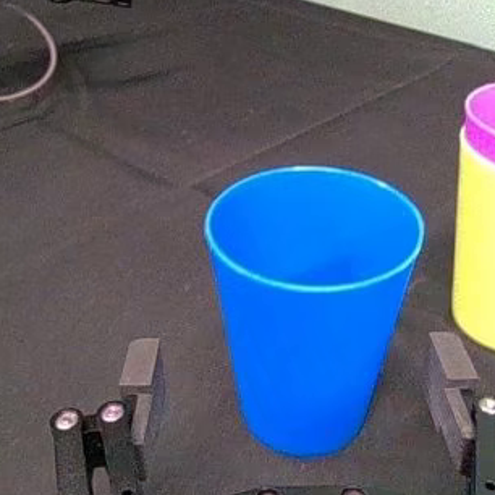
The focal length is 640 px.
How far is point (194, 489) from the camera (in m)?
0.202
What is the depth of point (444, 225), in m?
0.327
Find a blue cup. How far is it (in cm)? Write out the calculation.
Location: (314, 246)
Edges: (249, 430), (334, 168)
Span in pixels = √((334 − 249)² + (430 − 168)²) = 275 px
True span ≈ 9.3 cm
Depth = focal length × true span / span in pixels = 640 × 9.3 / 275 = 21.6 cm
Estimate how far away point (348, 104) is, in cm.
45.7
